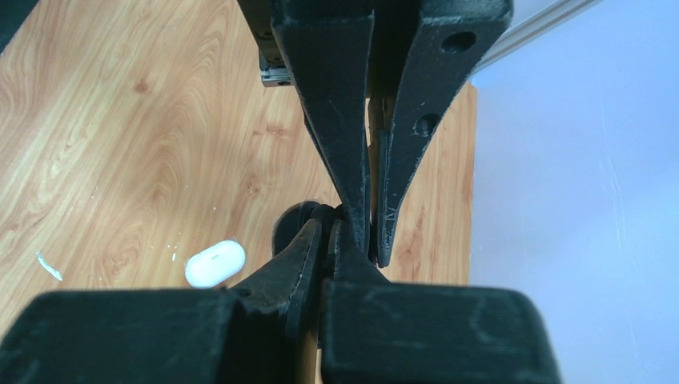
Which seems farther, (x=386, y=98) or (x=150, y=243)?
(x=150, y=243)

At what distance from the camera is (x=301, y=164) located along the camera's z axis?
1.605 ft

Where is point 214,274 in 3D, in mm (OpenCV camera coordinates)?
(-130, 91, 369)

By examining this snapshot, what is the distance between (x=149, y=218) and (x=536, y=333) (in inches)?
15.90

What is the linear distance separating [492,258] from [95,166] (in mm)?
601

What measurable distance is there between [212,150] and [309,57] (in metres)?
0.375

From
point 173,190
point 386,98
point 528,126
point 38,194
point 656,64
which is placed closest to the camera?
point 386,98

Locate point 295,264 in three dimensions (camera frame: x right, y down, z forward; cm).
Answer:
(-1.1, 2.1, 9.6)

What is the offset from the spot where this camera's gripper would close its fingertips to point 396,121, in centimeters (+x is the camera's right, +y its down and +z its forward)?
(2.4, -3.9, -4.6)

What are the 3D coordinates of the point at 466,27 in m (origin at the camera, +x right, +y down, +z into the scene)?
(0.028, -0.035, 0.073)

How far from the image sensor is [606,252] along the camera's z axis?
46.5 cm

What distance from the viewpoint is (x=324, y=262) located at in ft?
0.347

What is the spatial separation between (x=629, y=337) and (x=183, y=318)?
560 mm

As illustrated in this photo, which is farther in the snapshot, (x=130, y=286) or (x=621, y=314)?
(x=621, y=314)

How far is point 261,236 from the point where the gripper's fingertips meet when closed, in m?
0.300

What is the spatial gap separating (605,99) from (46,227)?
29.72 inches

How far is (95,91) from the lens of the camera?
0.368m

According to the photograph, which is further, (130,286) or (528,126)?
(528,126)

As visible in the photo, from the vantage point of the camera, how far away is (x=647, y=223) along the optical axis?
44.0 centimetres

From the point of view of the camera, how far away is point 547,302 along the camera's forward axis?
505 mm

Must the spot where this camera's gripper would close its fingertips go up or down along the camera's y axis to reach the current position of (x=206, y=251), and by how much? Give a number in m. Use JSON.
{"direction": "down", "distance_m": 0.049}

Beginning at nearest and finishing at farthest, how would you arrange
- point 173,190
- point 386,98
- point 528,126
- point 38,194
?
point 386,98, point 38,194, point 173,190, point 528,126

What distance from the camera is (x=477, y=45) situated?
0.079 meters

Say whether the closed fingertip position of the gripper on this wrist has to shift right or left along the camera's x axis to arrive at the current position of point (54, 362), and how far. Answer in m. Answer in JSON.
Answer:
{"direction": "left", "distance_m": 0.019}

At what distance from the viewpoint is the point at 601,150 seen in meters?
0.516

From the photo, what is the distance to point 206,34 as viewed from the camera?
45.4cm

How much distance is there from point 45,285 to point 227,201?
18.7 centimetres
